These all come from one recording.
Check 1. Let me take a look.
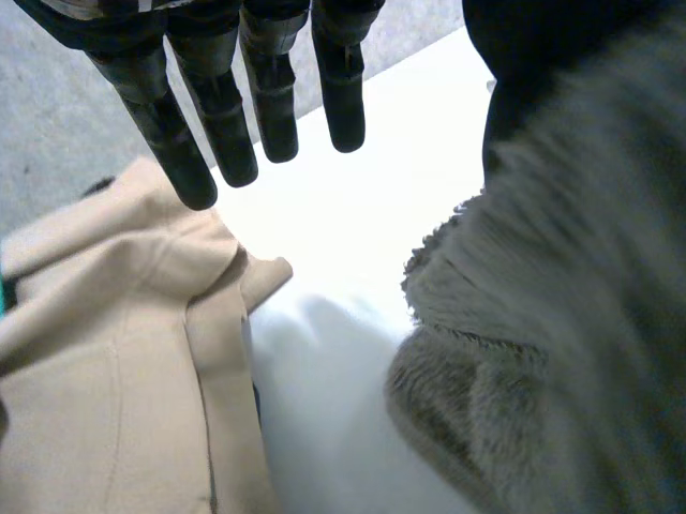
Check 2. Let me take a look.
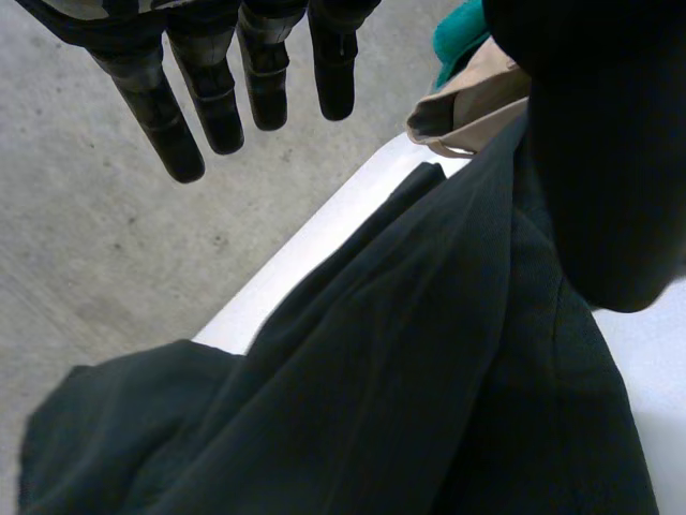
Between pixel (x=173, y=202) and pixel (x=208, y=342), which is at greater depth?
Pixel (x=173, y=202).
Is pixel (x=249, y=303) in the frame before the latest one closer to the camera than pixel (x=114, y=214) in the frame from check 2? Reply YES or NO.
YES.
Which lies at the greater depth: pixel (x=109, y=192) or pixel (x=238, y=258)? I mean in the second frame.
Pixel (x=238, y=258).
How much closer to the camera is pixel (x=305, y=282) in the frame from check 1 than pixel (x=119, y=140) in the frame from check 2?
306 mm.
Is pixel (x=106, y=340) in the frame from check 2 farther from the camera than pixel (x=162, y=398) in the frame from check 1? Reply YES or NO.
YES.
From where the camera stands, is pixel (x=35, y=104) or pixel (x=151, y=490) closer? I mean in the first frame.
Pixel (x=151, y=490).
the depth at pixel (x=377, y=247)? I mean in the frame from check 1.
252 mm.
